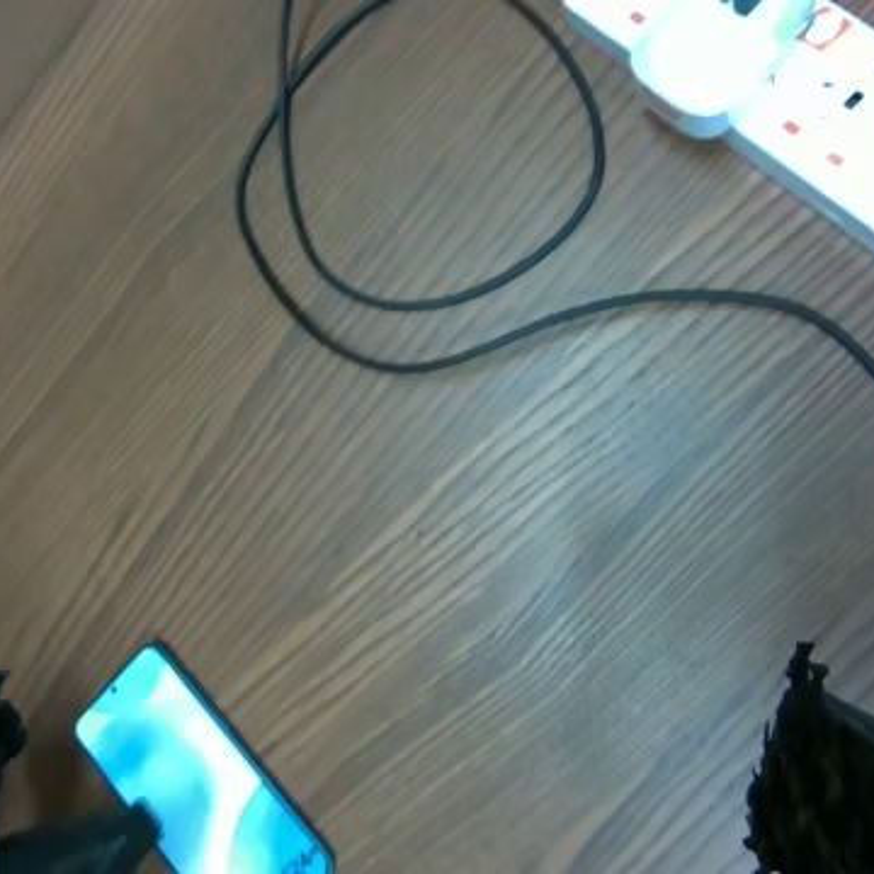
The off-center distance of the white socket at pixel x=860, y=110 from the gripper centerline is 7.5 inches to the right.
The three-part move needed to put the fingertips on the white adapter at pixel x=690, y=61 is 4.8 inches to the right, 3.0 inches up and 11.2 inches forward.
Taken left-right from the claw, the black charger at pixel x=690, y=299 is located 5.4 inches to the right.
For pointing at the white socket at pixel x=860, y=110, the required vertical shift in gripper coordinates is up.
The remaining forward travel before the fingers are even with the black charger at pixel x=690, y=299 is 11.2 inches.
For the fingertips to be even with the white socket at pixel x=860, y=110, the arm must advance 10.9 inches.
